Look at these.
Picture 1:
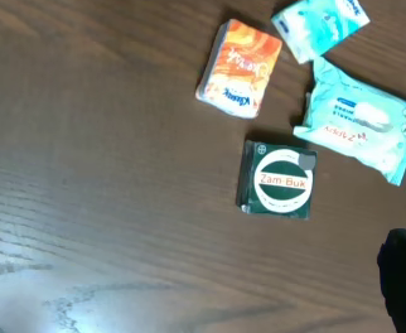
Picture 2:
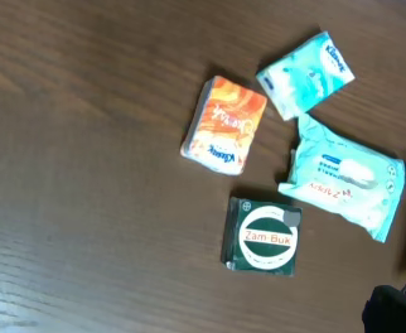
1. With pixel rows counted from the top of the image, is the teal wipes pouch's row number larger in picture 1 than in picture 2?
No
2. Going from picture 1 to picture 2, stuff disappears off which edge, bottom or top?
Bottom
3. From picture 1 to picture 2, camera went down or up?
Up
